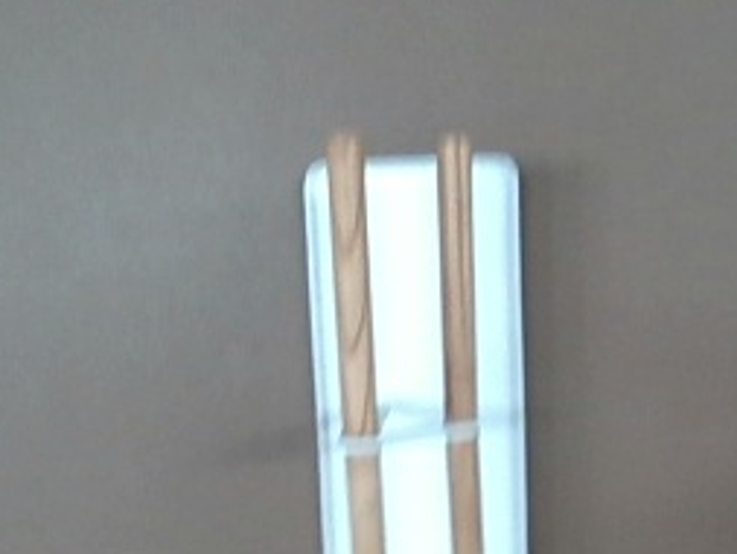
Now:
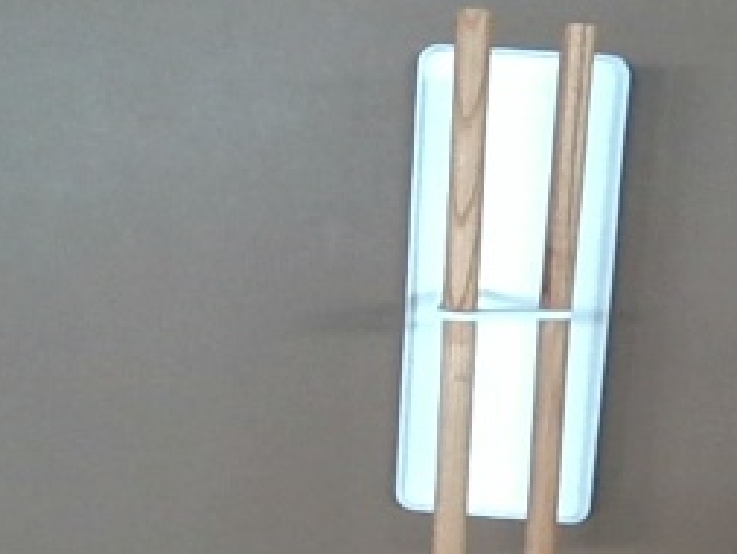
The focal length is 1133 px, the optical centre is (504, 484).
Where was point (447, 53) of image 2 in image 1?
[324, 178]
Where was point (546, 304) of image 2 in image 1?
[451, 417]
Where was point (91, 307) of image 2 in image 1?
out of view
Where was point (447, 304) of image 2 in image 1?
[349, 433]
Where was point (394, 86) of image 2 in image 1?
[283, 209]
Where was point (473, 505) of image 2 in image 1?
out of view
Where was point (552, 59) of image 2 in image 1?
[430, 175]
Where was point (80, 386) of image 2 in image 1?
out of view
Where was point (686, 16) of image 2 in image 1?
[568, 113]
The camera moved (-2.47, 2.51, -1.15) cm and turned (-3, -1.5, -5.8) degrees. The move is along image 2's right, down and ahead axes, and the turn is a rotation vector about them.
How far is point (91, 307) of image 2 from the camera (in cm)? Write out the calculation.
Same point in image 1: out of view, so can't triangulate
Depth ≈ 60.5 cm
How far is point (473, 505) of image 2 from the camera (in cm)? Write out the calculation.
Same point in image 1: out of view, so can't triangulate
Depth ≈ 60.3 cm
